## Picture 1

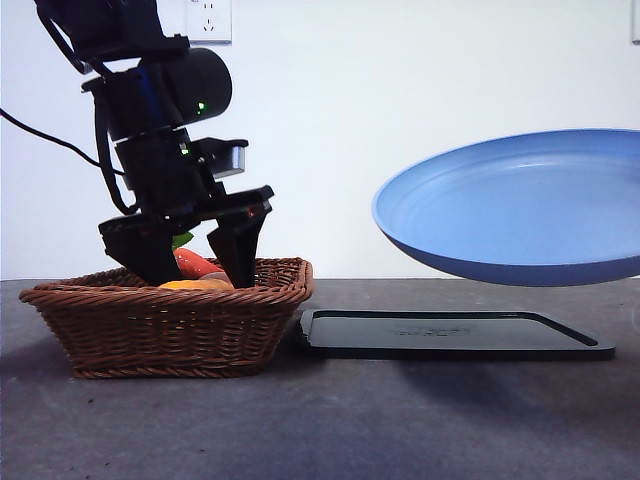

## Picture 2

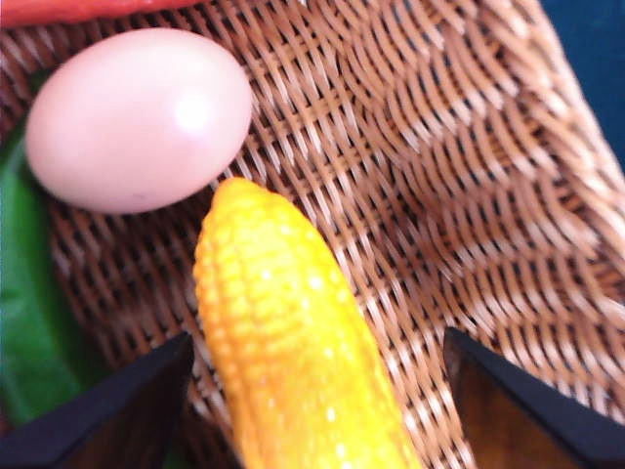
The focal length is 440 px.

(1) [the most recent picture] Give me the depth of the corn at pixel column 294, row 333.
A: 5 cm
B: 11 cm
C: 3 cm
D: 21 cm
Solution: B
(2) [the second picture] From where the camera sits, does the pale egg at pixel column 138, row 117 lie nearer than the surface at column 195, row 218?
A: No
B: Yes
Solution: B
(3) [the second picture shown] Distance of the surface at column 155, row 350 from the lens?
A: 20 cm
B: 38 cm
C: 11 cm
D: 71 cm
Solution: C
